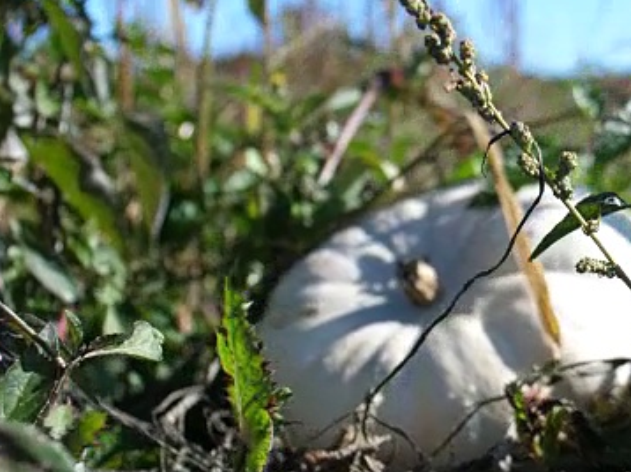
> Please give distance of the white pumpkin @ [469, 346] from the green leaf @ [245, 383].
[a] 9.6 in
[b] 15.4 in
a
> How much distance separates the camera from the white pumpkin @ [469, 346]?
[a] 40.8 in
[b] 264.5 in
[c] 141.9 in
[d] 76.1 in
a
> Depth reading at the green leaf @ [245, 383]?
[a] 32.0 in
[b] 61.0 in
a
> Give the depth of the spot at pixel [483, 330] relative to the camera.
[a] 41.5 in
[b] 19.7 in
a
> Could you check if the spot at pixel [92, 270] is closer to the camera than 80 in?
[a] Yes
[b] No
a
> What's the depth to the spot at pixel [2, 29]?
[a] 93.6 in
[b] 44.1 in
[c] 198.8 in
b
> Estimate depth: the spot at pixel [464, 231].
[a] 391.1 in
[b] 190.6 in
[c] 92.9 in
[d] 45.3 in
d
